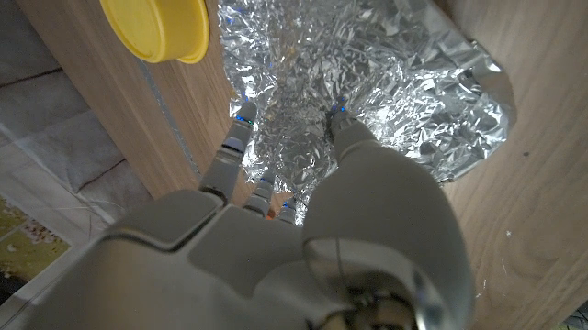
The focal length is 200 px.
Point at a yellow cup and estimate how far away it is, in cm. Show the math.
Location: (156, 29)
Edges: (114, 32), (209, 32)
Apparent size = 209 − 114 = 95 px
Actual size ≈ 8.3 cm
Depth = focal length × actual size ÷ apparent size = 200 × 8.3 ÷ 95 = 17.5 cm
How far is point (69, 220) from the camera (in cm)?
40.0
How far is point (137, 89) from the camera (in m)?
0.302
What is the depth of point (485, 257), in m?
0.189
